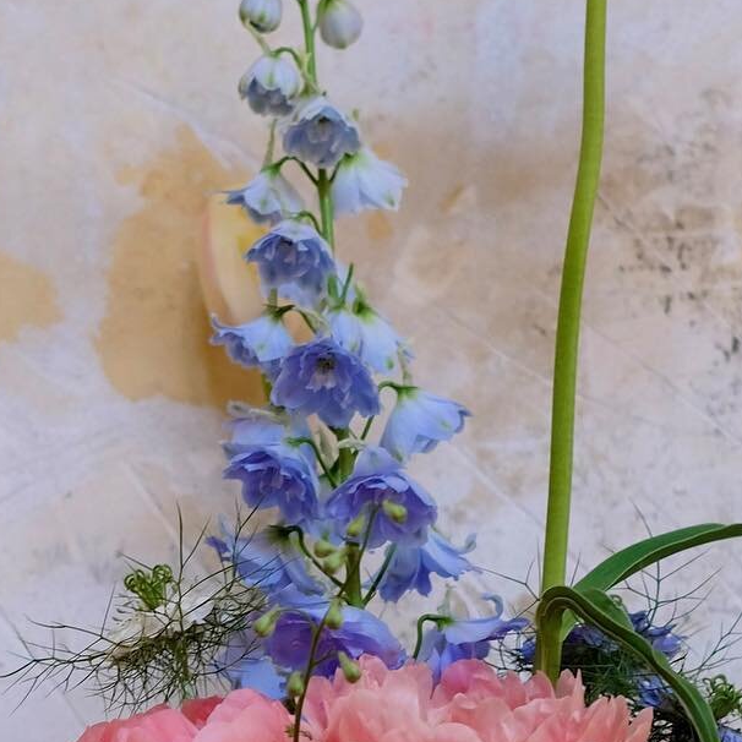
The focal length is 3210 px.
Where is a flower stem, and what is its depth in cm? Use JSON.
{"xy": [576, 260], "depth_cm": 121.7}
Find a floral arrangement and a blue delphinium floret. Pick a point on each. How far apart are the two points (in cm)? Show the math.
Floral arrangement: at (388, 731), depth ≈ 107.3 cm
Blue delphinium floret: at (331, 638), depth ≈ 117.6 cm
Gap across the image ≈ 3.3 cm
Depth gap = 117.6 - 107.3 = 10.3 cm
Straight-line distance = sqrt(gap across the image^2 + depth gap^2) = sqrt(3.3^2 + 10.3^2) = 10.8 cm
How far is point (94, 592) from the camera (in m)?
1.349
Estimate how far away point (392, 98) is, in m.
1.370
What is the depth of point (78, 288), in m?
1.367
